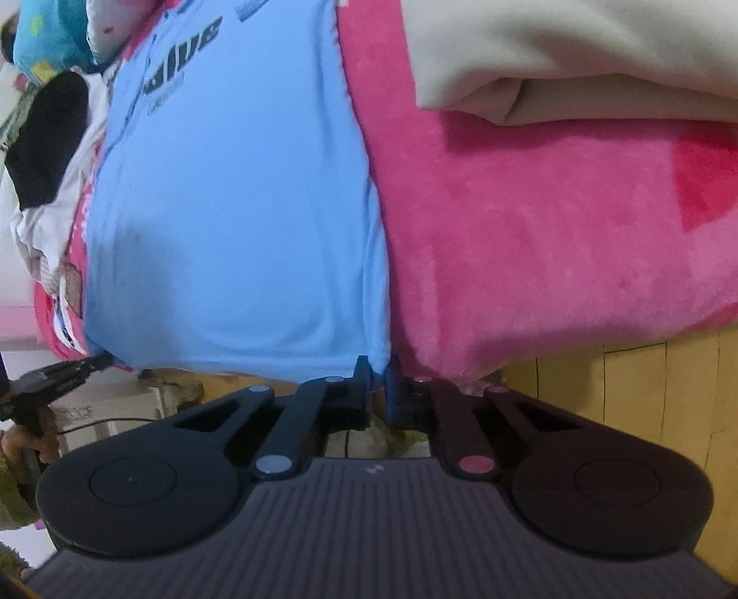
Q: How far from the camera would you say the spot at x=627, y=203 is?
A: 0.112 m
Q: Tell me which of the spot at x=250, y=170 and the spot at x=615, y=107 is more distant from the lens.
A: the spot at x=250, y=170
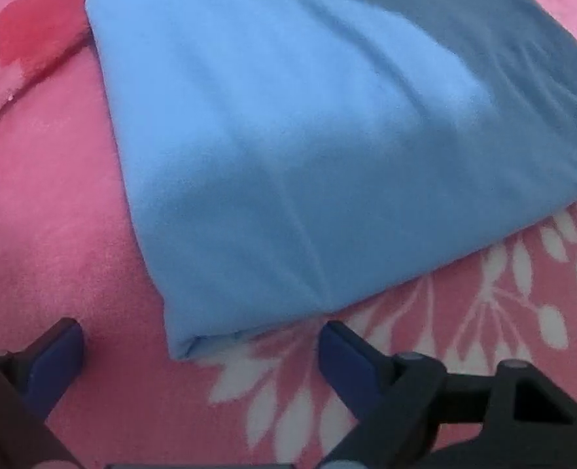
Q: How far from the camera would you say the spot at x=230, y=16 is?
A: 0.184 m
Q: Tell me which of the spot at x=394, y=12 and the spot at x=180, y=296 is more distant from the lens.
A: the spot at x=394, y=12
